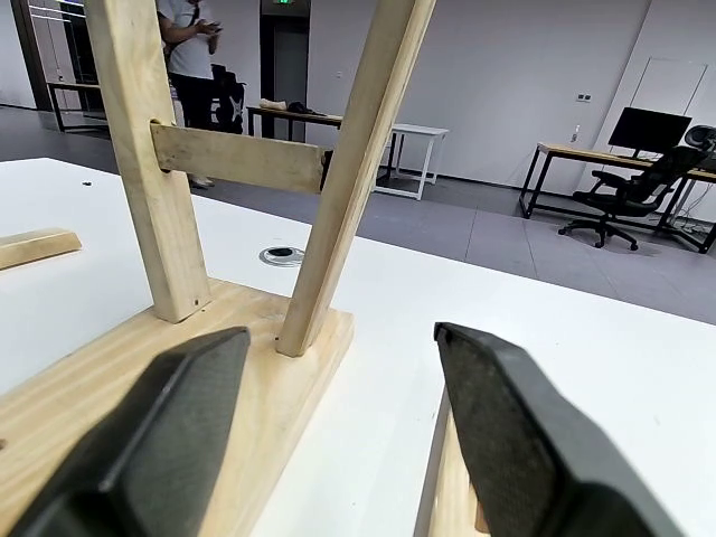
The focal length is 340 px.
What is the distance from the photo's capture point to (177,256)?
9.21 inches

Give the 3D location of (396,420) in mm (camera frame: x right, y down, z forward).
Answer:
(26, 79, 213)

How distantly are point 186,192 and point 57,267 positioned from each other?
0.677ft

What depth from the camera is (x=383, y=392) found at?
0.757 ft

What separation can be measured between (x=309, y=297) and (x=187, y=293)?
102mm

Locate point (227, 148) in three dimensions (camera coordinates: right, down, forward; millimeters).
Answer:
(-72, -83, 194)

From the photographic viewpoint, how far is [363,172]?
17.2 cm

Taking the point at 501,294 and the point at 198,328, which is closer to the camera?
the point at 198,328

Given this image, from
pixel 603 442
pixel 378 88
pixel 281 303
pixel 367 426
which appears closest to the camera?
pixel 603 442

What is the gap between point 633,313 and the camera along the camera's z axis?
1.150 ft

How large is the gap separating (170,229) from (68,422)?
123 millimetres

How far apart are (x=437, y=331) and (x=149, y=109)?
0.668 feet

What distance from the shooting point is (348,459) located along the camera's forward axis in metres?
0.188

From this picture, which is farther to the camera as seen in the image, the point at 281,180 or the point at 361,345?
the point at 361,345

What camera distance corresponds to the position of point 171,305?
0.244 m

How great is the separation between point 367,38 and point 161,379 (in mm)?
155

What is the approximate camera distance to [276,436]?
0.185 m

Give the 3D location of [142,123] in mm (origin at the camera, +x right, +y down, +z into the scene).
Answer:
(-119, -96, 191)

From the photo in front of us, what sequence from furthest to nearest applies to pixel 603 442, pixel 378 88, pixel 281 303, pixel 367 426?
1. pixel 281 303
2. pixel 367 426
3. pixel 378 88
4. pixel 603 442

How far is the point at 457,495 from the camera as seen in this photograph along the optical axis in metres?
0.165

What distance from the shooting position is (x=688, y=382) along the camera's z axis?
10.53 inches

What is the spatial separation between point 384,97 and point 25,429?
0.790 feet

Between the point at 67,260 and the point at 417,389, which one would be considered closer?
the point at 417,389
